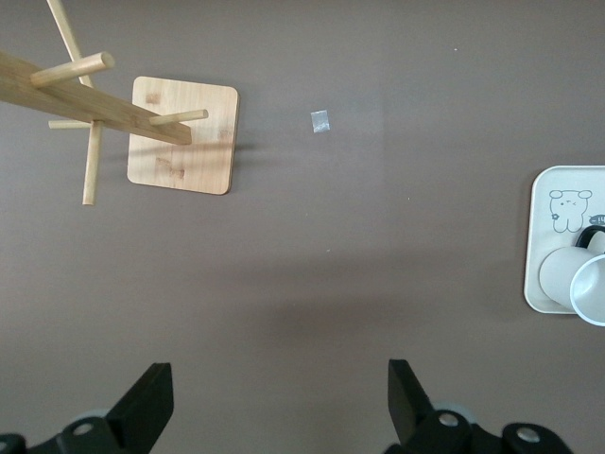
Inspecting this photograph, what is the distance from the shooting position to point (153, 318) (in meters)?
0.602

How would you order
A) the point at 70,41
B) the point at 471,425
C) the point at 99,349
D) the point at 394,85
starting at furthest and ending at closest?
the point at 99,349 > the point at 394,85 > the point at 70,41 > the point at 471,425

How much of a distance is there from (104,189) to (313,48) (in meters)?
0.392

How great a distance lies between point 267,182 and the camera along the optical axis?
562mm

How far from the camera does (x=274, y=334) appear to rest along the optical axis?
0.590 metres

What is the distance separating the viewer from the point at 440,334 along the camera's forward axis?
572mm

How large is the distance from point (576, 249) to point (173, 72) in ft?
2.117

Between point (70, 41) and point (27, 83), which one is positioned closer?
point (27, 83)

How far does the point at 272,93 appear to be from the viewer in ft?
1.790

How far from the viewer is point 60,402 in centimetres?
63.3

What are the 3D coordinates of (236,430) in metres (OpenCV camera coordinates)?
(-0.116, 0.338, 0.616)

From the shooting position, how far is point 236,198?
568 millimetres

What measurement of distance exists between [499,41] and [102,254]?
68.5cm

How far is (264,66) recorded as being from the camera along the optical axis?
54.1cm

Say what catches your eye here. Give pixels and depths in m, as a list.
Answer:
- small pale scrap [320,121]: 0.546 m
- tray [544,236]: 0.541 m

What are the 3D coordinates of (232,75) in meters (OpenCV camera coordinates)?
(-0.110, -0.233, 0.546)

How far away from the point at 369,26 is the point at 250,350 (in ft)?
1.731

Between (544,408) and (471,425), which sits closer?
(471,425)
